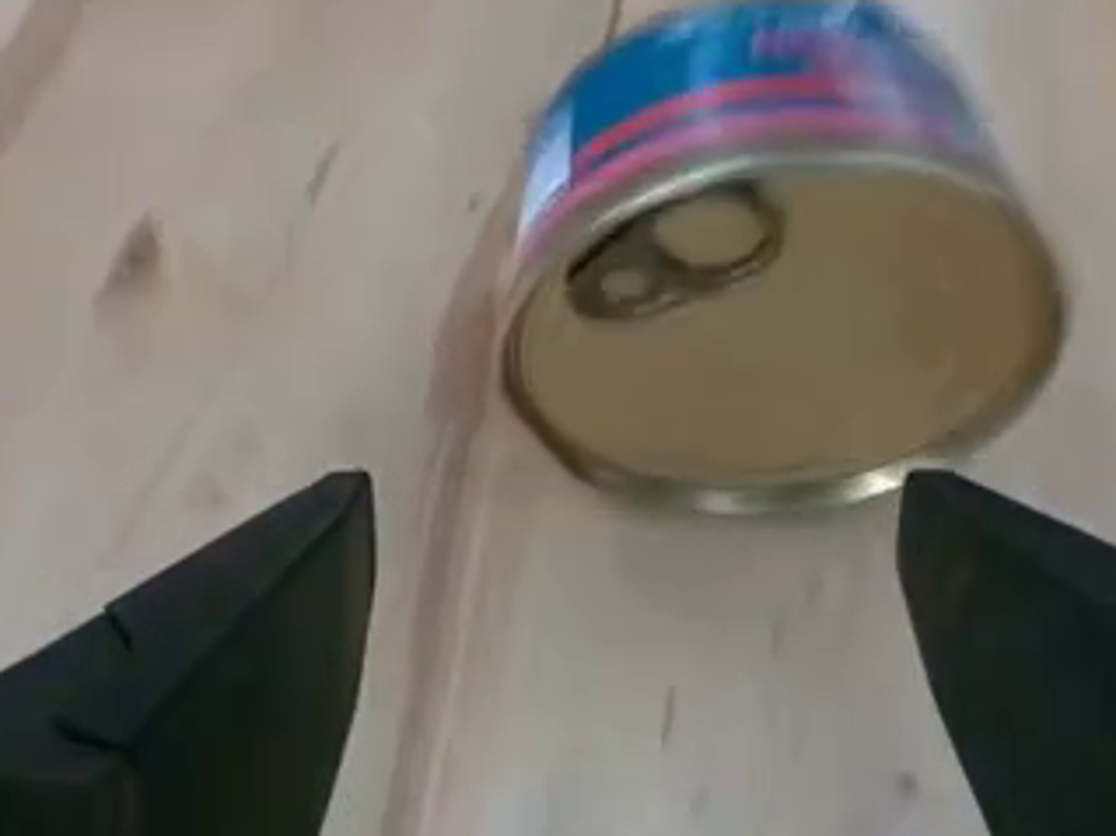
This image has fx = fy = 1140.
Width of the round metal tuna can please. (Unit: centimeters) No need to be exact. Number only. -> 8
